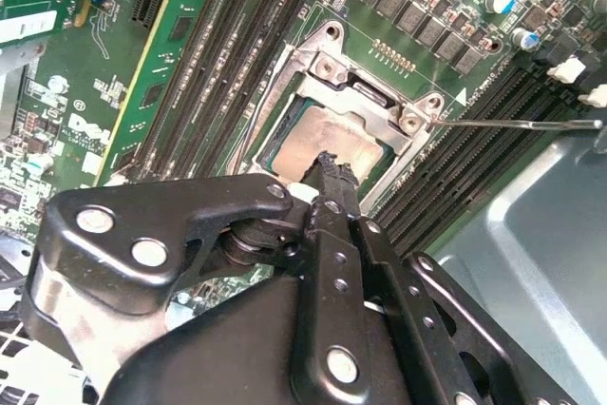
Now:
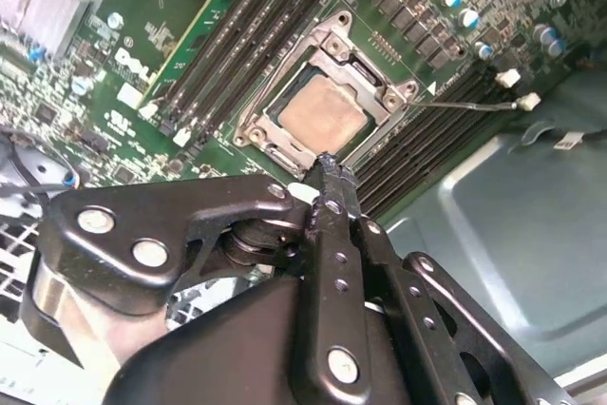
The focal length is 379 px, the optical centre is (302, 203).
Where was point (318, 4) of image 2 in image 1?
[297, 18]
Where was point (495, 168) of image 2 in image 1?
[560, 187]
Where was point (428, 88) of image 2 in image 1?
[457, 99]
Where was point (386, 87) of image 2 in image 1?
[401, 107]
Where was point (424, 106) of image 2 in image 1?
[452, 124]
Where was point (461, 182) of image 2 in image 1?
[516, 202]
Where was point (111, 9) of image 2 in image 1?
[50, 71]
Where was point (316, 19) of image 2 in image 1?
[298, 38]
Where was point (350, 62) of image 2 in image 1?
[350, 84]
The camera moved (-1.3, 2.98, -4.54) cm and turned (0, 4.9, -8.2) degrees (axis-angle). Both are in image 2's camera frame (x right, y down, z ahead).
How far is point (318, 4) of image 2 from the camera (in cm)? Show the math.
Match in image 1: (297, 18)
Lens distortion: small
Without the rotation = (297, 18) rotated by (0, -4.9, 8.2) degrees = (291, 17)
Parallax in x = 291 - 318 = -27 px
Pixels from centre = 291 - 302 = -11 px
Depth = (focal length · move right - pixels from centre · move ahead) / parallax = (379 · (-1.3) - (-11) · (-4.54)) / (-27) = (-492.7 - 49.94) / (-27) = -542.64 / (-27) = 20.1 cm
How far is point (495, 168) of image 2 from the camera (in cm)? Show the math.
Match in image 1: (560, 187)
Lens distortion: small
Without the rotation = (560, 187) rotated by (0, -4.9, 8.2) degrees = (515, 221)
Parallax in y = 221 - 168 = 53 px
Pixels from centre = 221 - 203 = 18 px
Depth = (focal length · move down - pixels from centre · move ahead) / parallax = (379 · 2.98 - 18 · (-4.54)) / 53 = (1129.42 - (-81.72)) / 53 = 1211.14 / 53 = 22.9 cm
